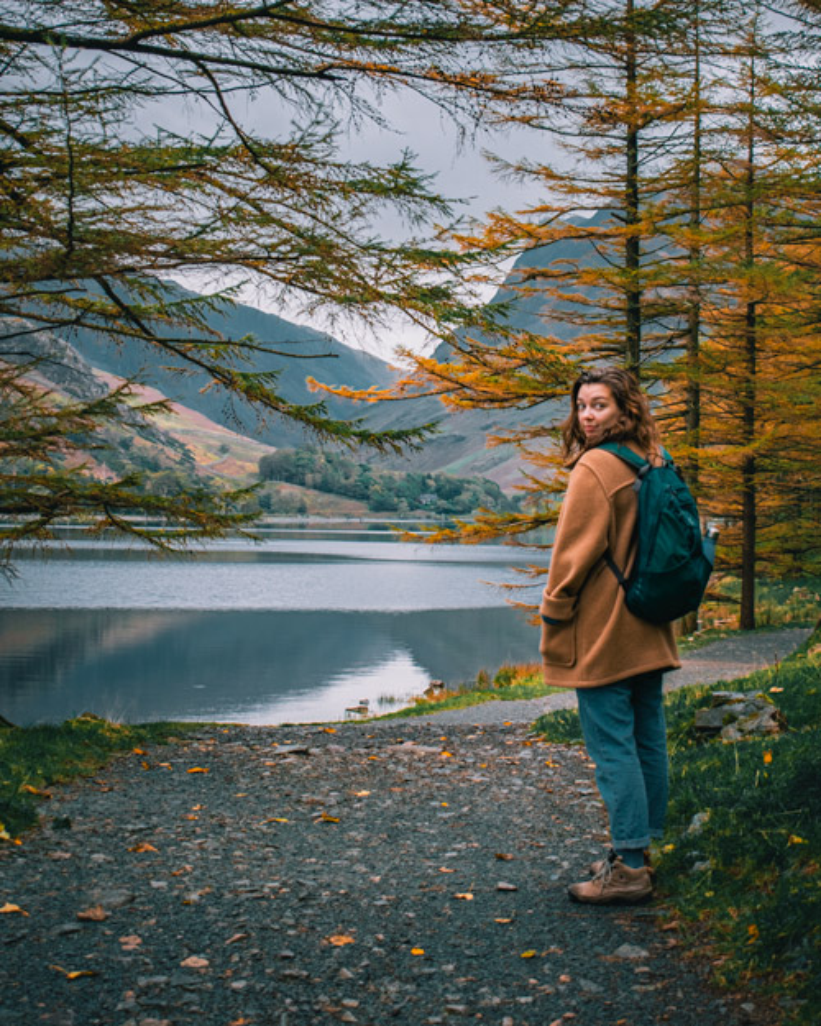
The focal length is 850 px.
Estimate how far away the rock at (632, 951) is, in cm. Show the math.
Edge pixels: (615, 949), (649, 956)
Physical size ≈ 12.2 cm
Size in the image = √((649 − 615)² + (956 − 949)²) = 35 px
Depth = focal length × physical size ÷ size in the image = 850 × 12.2 ÷ 35 = 296.3 cm
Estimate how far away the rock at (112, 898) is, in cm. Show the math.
Edge pixels: (90, 900), (134, 900)
Physical size ≈ 18.4 cm
Size in the image = 134 − 90 = 44 px
Depth = focal length × physical size ÷ size in the image = 850 × 18.4 ÷ 44 = 355.5 cm
